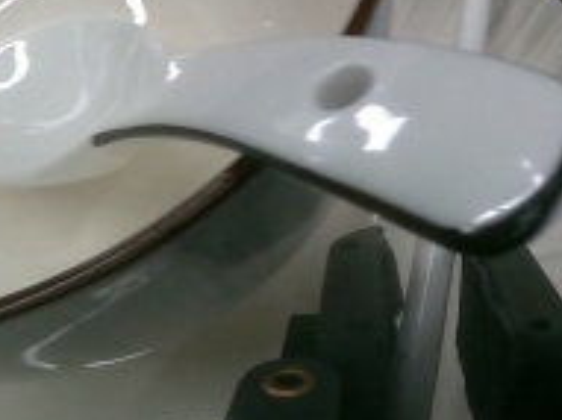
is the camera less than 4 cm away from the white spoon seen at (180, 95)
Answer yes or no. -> no
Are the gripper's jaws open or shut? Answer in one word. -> Open
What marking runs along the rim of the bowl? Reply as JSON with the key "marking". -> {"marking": "a dark brown band"}
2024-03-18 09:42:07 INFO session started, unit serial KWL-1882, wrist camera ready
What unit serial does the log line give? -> KWL-1882
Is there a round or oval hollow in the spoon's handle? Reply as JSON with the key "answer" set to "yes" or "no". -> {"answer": "yes"}
